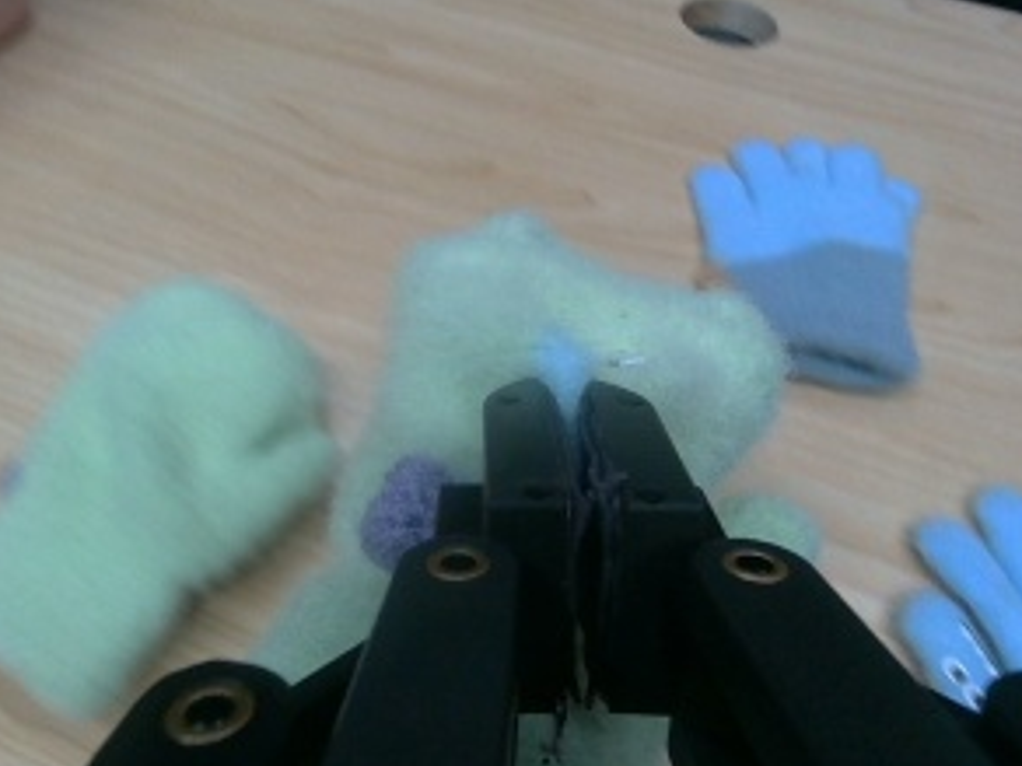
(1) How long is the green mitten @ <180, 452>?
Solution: 10.3 cm
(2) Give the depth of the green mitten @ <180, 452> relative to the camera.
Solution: 19.4 cm
